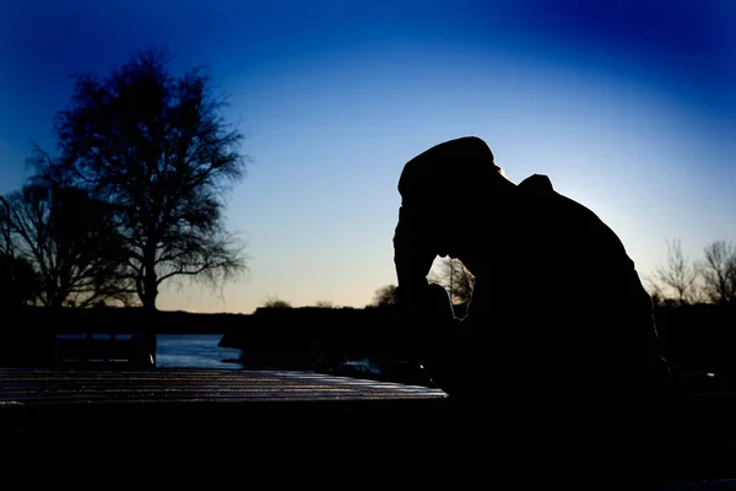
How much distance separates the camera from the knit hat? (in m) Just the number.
2.3
